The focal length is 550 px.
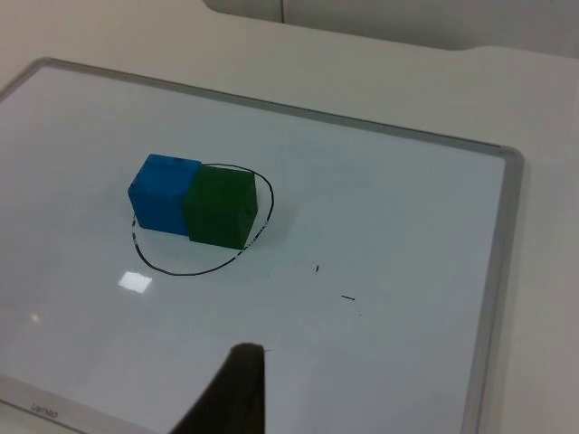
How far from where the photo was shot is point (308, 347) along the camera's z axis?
40.7 cm

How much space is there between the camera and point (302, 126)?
59.2 cm

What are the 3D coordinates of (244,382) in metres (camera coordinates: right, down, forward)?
(-0.008, 0.026, 0.097)

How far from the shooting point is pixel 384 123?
59.2 centimetres

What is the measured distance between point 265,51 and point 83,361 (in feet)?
1.492

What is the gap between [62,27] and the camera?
752 millimetres

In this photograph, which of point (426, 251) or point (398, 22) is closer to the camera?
point (426, 251)

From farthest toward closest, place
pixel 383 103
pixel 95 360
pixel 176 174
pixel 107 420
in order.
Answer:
1. pixel 383 103
2. pixel 176 174
3. pixel 95 360
4. pixel 107 420

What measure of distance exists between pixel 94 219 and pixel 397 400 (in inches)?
12.13

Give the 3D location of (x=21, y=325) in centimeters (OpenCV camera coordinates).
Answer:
(-20.5, 7.2, 42.7)

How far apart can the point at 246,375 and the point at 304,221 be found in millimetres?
398

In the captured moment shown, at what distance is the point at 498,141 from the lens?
22.30 inches

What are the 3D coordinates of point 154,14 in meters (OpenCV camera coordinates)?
(-0.186, -0.304, 0.774)

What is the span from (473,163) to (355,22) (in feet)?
1.036

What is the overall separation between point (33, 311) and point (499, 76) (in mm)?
550

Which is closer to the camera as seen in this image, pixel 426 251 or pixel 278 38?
pixel 426 251

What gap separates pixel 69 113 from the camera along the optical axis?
2.021ft

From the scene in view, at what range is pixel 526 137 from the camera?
1.865ft

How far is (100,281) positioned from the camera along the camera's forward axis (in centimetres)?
45.5

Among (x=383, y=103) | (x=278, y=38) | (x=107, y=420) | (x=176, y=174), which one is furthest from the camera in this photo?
(x=278, y=38)

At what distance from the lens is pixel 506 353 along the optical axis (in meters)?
0.401

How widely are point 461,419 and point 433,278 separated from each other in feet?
0.387
